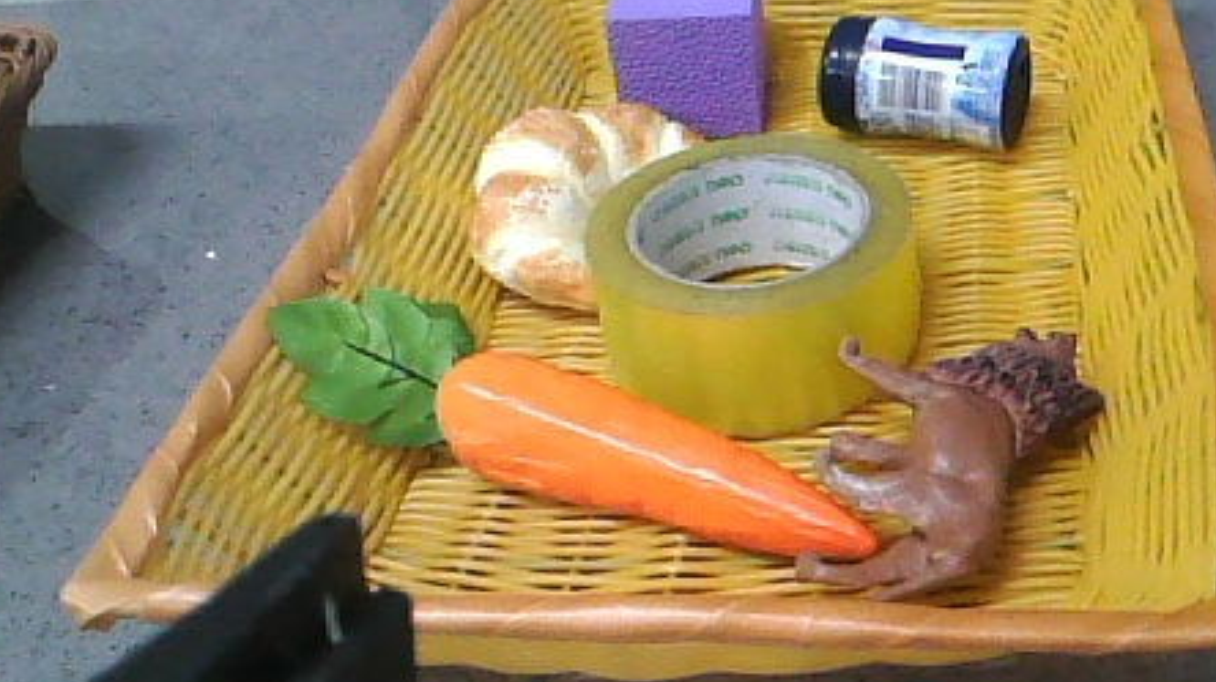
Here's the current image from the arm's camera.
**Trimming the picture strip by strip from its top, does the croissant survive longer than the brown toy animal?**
no

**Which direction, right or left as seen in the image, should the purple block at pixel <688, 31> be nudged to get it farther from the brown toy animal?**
left

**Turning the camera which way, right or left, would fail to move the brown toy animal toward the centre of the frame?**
left

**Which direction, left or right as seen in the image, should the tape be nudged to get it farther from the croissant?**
right

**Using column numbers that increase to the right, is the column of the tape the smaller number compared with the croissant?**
no

